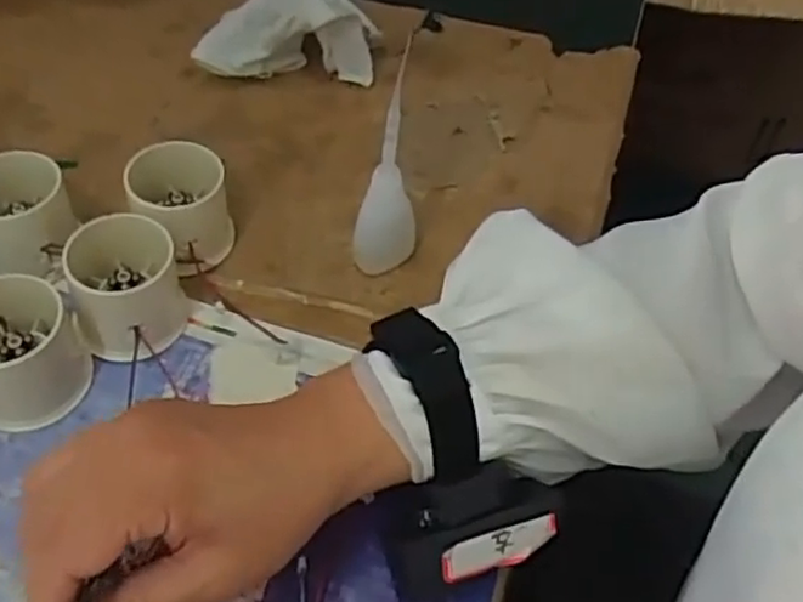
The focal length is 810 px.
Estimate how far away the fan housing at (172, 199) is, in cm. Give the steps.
Edge pixels: (181, 140), (181, 275)
Actual size: about 7.3 cm
Apparent size = 275 - 140 = 135 px
Depth = focal length * actual size / apparent size = 810 * 7.3 / 135 = 43.8 cm
